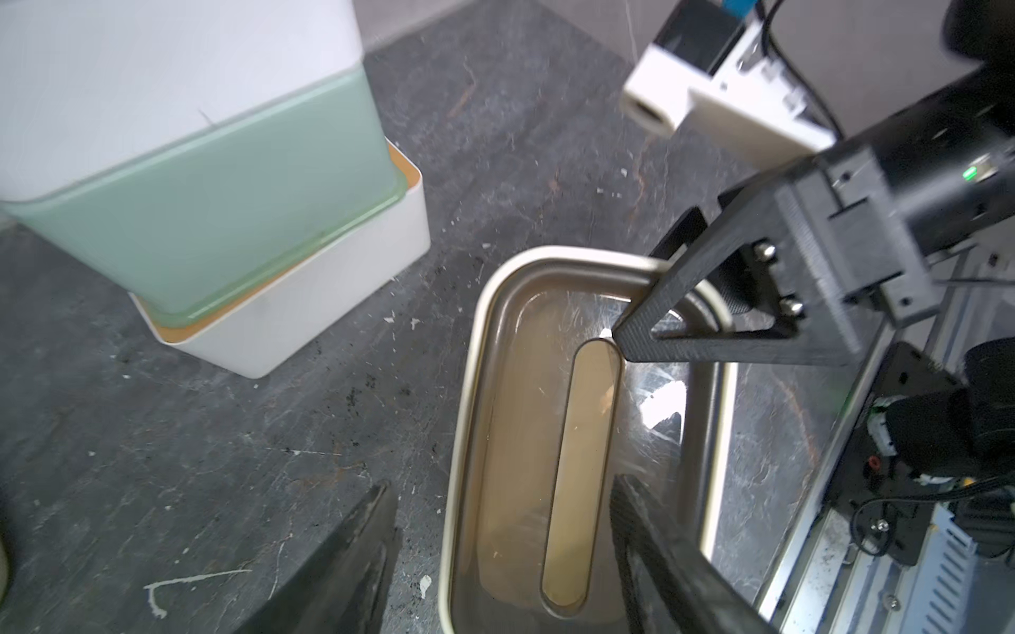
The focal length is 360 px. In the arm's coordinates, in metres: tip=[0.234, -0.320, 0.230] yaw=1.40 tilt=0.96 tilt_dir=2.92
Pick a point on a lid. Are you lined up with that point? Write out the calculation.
Lid: at (523, 411)
Going straight down, the gripper lands at: (495, 505)
Gap right in the image ≈ 0.012 m
Gap up in the image ≈ 0.038 m
Image right, in the arm's axes = (cos(yaw), sin(yaw)) = (cos(1.40), sin(1.40)) = (0.170, 0.985)
Image up, in the arm's axes = (-sin(yaw), cos(yaw)) = (-0.985, 0.170)
Move = gap right * image right + gap up * image up = 0.012 * (0.170, 0.985) + 0.038 * (-0.985, 0.170) = (-0.035, 0.018) m
New position = tip + move = (0.234, -0.320) + (-0.035, 0.018) = (0.199, -0.302) m
Length of the move = sqrt((-0.035)^2 + 0.018^2) = 0.039 m
Lined up (within 0.02 m)? 0.039 >= 0.02, so no
